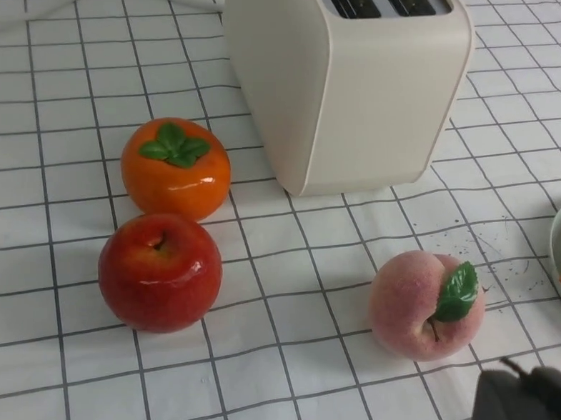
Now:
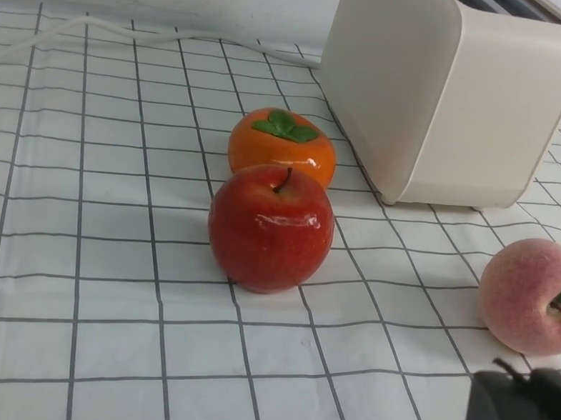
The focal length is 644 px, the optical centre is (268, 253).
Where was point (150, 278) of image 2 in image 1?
[54, 333]
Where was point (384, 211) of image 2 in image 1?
[291, 201]
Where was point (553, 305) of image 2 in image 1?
[428, 322]
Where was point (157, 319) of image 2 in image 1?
[61, 383]
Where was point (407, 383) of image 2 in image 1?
[298, 408]
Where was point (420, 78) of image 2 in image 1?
[304, 88]
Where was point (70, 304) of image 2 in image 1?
out of view
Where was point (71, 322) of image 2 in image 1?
out of view
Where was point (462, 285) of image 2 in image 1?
[361, 281]
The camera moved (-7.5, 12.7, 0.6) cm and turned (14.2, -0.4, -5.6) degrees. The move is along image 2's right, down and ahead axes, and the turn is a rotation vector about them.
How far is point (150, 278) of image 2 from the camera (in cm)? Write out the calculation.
In image 1: (54, 333)
Lens distortion: small
With the camera's turn undone = (54, 333) rotated by (-14.2, 0.4, 5.6) degrees = (31, 480)
Parallax in y = 480 - 278 = 202 px
Pixels from centre = 480 - 253 = 227 px
Depth = (focal length * move down - pixels from centre * move ahead) / parallax = (644 * 12.7 - 227 * 0.6) / 202 = (8178.8 - 136.2) / 202 = 8042.6 / 202 = 39.8 cm
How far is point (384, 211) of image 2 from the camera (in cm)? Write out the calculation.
In image 1: (291, 201)
Lens distortion: small
With the camera's turn undone = (291, 201) rotated by (-14.2, 0.4, 5.6) degrees = (293, 364)
Parallax in y = 364 - 211 = 153 px
Pixels from centre = 364 - 253 = 111 px
Depth = (focal length * move down - pixels from centre * move ahead) / parallax = (644 * 12.7 - 111 * 0.6) / 153 = (8178.8 - 66.6) / 153 = 8112.2 / 153 = 53.0 cm
